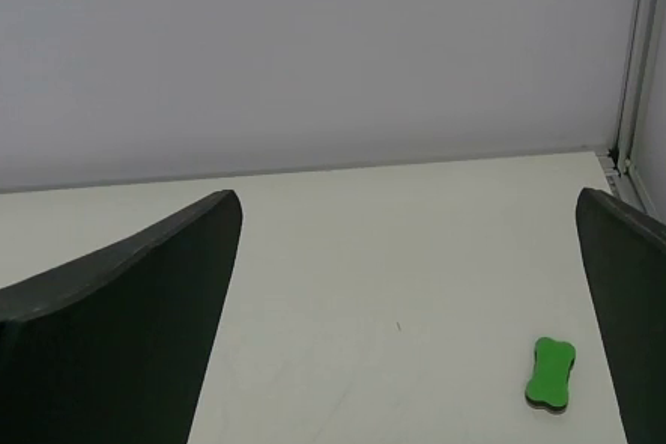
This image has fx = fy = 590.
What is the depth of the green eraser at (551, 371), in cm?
59.8
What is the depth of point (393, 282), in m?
0.712
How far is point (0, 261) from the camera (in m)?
0.812
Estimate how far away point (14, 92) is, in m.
0.851
